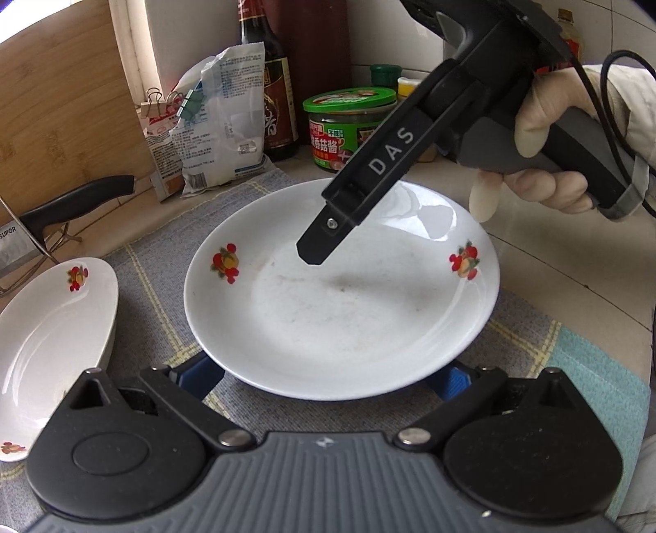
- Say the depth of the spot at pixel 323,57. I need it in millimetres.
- 316 millimetres
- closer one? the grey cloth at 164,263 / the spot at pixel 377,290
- the spot at pixel 377,290
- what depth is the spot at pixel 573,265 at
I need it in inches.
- 7.4 inches
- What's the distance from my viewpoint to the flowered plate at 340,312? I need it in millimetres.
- 163 millimetres
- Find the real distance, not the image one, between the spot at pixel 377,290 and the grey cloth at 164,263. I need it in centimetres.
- 17.3 centimetres
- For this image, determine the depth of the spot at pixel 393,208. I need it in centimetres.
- 20.0 centimetres
